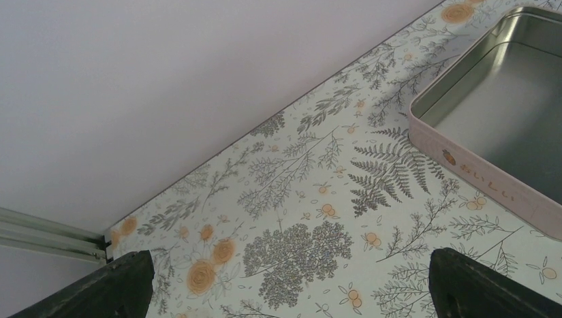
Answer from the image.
Give me the range from the camera to point (377, 37). In centimetres, please. Leave out the unit.
43.5
From where the camera stands, is point (227, 24) or point (259, 150) closer?
point (227, 24)
Which is nearest the camera out of point (293, 265) and point (541, 285)?
point (541, 285)
What is the distance between the camera and point (258, 192) (centimetres)? Leave out the unit.
39.1
If you measured straight from point (377, 37) to point (258, 192) with a ruler, what would you get (centimetres)? Leave out the unit.
28.7
does the camera sit more than 60 centimeters from point (552, 146)
No
What's the straight distance from point (293, 265) over to point (552, 146) (centimetres)? Leave out the unit.
29.5
